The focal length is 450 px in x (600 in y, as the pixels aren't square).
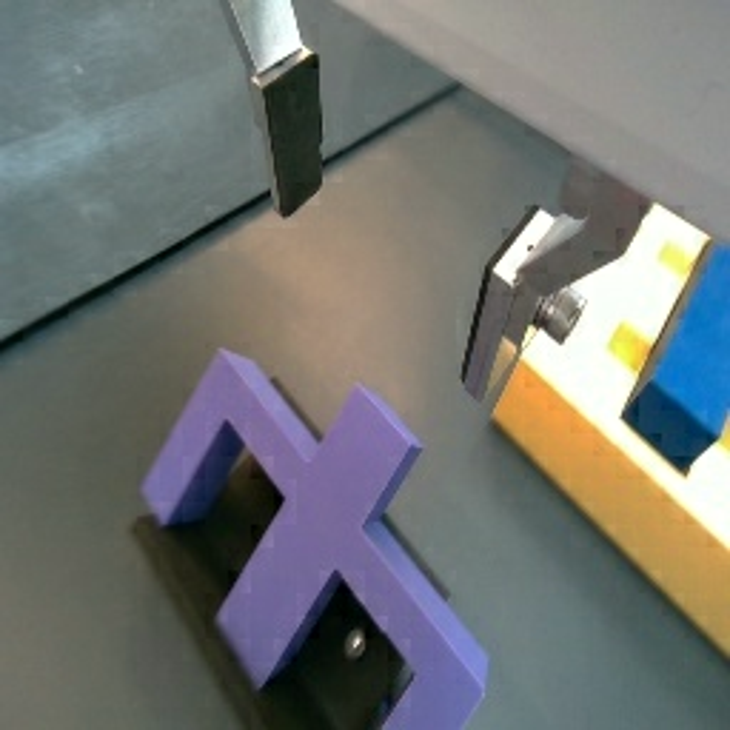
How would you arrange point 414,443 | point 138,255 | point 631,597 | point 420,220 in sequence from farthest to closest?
point 420,220 > point 138,255 > point 631,597 > point 414,443

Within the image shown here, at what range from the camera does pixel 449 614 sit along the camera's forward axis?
18.6 cm

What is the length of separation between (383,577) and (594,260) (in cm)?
11.9

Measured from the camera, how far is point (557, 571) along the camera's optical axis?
262mm

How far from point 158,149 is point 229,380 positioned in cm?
18.9

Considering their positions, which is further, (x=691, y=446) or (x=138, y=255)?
(x=138, y=255)

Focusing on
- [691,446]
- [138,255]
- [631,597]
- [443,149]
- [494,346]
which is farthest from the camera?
[443,149]

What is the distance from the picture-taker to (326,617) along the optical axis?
225 mm

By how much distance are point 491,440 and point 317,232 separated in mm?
190

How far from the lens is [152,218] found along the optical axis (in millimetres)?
321

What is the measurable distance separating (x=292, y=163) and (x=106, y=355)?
19.1 cm

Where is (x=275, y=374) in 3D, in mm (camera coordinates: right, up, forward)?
(-55, -5, 300)

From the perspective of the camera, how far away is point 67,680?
0.202 meters

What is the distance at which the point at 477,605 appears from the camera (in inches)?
9.69

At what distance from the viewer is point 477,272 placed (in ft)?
1.254

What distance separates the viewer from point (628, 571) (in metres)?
0.269

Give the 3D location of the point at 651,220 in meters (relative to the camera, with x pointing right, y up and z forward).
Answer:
(0.242, 0.088, 0.361)

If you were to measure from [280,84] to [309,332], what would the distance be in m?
0.184

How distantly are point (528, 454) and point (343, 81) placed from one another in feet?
1.033

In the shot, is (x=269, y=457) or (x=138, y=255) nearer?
(x=269, y=457)

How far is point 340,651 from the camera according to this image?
8.60 inches

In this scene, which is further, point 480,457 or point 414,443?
point 480,457

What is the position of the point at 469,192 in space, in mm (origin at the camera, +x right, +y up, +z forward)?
(111, 128, 439)
